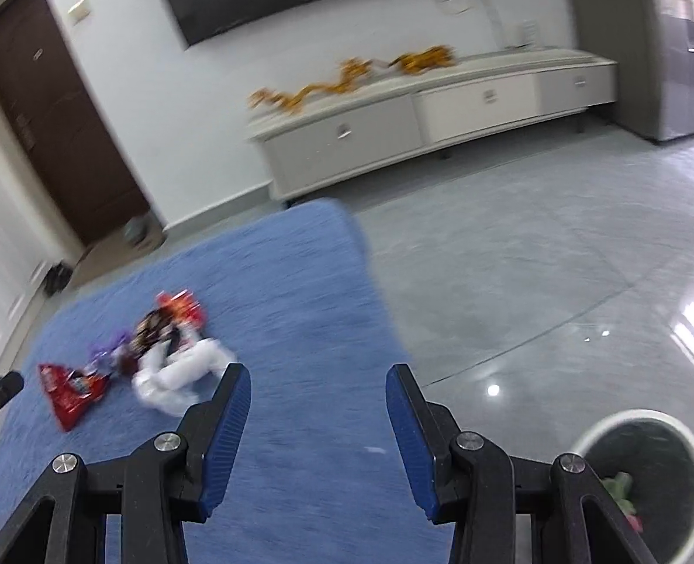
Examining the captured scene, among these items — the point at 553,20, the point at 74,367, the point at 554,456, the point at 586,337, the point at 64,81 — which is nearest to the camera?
the point at 74,367

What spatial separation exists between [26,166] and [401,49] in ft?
7.863

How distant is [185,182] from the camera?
149.5 cm

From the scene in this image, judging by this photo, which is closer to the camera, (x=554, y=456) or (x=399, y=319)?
(x=554, y=456)

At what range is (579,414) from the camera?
0.595m

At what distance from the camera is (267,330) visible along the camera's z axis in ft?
1.106

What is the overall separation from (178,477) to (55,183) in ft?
8.754

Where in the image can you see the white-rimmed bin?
(645, 484)

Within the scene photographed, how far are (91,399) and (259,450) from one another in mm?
233

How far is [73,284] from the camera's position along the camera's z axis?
1.762 m

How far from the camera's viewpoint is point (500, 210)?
1149 millimetres

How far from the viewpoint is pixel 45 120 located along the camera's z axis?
4.953 ft

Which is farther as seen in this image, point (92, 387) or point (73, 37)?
point (73, 37)

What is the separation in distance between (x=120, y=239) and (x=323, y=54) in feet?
5.531

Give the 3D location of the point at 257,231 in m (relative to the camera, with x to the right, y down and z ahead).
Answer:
(-0.122, -0.069, 0.481)

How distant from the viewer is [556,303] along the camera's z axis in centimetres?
81.3

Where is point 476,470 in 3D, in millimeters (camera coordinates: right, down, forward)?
(31, 44, 72)

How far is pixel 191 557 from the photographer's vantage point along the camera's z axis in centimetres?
18.3
